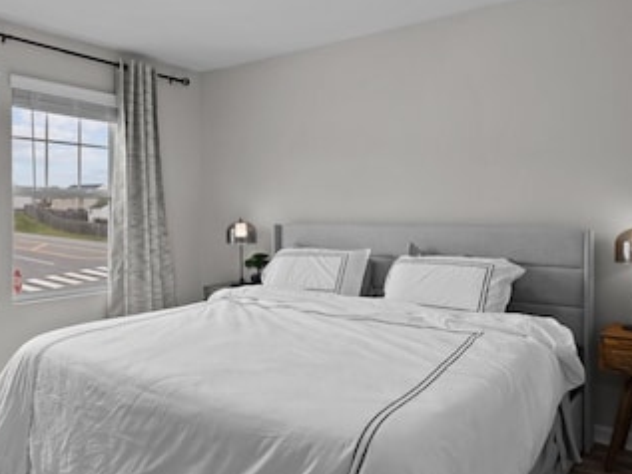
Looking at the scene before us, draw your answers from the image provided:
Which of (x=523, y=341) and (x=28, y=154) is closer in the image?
(x=523, y=341)

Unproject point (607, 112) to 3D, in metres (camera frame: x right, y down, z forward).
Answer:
(1.54, -0.67, 3.12)

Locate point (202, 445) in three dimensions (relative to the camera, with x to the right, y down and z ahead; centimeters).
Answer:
(-35, 62, 162)

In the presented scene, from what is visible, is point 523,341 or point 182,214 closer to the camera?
point 523,341

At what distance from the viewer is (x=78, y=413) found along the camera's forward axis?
1957 millimetres

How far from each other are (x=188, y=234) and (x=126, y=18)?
1.93m

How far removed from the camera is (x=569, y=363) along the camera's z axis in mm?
2546

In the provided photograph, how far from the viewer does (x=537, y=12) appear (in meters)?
3.29

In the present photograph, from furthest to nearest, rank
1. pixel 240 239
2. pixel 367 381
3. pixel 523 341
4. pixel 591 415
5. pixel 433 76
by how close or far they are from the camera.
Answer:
1. pixel 240 239
2. pixel 433 76
3. pixel 591 415
4. pixel 523 341
5. pixel 367 381

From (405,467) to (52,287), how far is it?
3193 millimetres

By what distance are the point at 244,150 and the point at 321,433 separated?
11.2ft

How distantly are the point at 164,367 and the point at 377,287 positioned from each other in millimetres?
1950

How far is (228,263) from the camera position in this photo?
185 inches

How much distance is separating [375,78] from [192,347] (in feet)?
8.02

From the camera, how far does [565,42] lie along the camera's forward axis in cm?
322

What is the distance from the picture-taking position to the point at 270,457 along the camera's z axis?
4.90 feet

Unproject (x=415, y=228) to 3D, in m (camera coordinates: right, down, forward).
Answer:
(0.62, -0.06, 3.60)

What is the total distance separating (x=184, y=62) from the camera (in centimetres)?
445

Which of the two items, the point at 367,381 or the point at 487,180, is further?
the point at 487,180

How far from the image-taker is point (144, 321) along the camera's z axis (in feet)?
8.85

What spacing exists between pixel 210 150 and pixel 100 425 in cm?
325

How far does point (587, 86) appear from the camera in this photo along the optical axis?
317 centimetres

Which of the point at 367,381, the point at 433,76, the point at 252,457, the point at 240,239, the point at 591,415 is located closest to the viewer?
the point at 252,457
